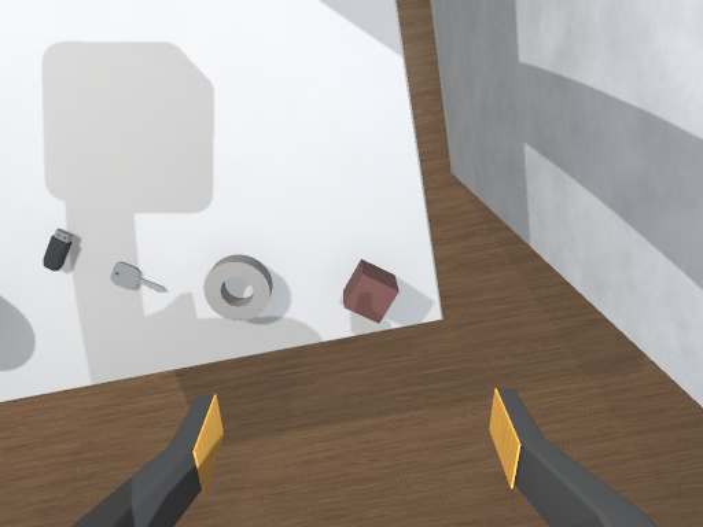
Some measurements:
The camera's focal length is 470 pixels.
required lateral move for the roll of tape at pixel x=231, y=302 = Left
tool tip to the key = 15.8 inches
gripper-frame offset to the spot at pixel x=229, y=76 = Left: 4.1 inches / up: 2.8 inches / forward: 13.0 inches
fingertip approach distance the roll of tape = 12.0 inches
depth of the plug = 17.6 inches
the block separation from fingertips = 12.0 inches
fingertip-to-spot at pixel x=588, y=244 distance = 16.3 inches
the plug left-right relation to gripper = Left
